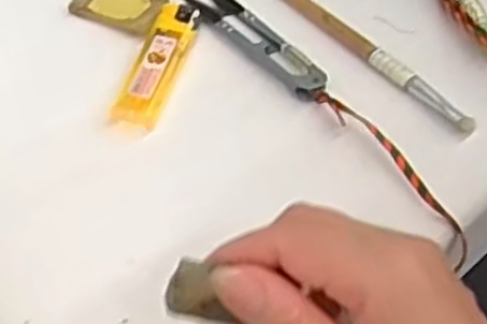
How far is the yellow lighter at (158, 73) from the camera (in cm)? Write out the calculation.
Edges: (187, 5), (129, 124)
True size ≈ 6.7 cm
Size in pixels = √((187 - 129)² + (124 - 5)²) = 132 px
Focal length ≈ 800 px
Distance = focal length · true size / size in pixels = 800 · 6.7 / 132 = 40.6 cm
